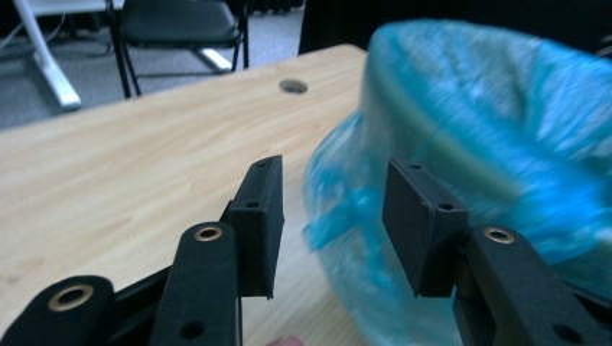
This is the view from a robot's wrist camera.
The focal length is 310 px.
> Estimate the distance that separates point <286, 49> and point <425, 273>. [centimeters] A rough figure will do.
Around 216 centimeters
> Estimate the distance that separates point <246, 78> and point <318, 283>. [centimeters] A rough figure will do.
Around 37 centimeters
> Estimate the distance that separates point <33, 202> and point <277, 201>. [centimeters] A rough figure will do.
Around 32 centimeters
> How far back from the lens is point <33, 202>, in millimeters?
Around 297 millimeters
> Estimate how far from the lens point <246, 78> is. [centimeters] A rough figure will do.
Around 53 centimeters
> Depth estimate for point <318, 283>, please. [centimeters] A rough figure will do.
Around 28 centimeters
